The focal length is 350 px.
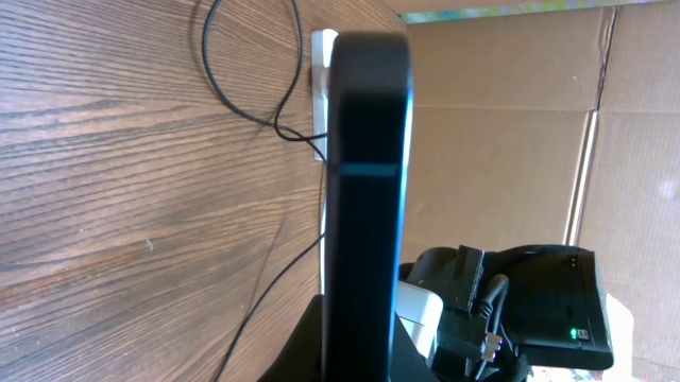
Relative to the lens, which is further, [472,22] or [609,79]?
[472,22]

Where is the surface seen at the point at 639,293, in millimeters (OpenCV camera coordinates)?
(669, 228, 767)

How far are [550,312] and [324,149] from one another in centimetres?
43.8

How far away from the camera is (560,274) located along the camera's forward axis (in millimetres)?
198

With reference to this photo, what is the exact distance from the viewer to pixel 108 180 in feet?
0.97

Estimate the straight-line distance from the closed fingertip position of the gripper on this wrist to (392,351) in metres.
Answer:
0.03

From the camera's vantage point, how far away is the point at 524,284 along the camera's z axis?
20.6 centimetres

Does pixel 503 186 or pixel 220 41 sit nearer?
pixel 220 41

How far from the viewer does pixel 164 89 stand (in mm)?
332

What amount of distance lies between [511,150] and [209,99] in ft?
2.41

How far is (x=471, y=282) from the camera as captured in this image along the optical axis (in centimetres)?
14.1

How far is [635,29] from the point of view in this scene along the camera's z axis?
2.351 ft

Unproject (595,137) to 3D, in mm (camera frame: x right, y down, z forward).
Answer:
(573, -122, 770)

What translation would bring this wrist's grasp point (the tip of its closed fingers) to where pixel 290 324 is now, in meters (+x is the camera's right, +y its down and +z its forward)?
(-0.084, 0.190, 0.487)

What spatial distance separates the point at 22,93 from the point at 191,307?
10.15 inches

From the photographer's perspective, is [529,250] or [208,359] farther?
[208,359]

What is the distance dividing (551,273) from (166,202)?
33.6cm

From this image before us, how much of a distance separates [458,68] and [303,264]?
2.098ft

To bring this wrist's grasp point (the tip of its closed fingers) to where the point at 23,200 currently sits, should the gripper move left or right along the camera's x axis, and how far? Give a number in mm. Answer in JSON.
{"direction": "left", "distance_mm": 228}

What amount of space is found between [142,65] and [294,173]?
0.27 metres

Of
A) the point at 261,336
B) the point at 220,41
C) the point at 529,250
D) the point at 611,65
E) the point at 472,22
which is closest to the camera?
the point at 529,250

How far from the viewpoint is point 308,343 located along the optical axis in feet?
0.22

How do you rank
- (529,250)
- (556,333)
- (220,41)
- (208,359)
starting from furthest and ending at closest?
(208,359) → (220,41) → (529,250) → (556,333)

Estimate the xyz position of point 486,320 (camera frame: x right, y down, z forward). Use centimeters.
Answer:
(5.8, 5.2, 13.7)

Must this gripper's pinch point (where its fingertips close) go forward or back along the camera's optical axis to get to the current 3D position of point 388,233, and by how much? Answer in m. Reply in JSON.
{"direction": "back", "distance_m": 0.043}

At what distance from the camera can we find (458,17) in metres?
0.86

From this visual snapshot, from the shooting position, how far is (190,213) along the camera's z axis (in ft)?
1.23
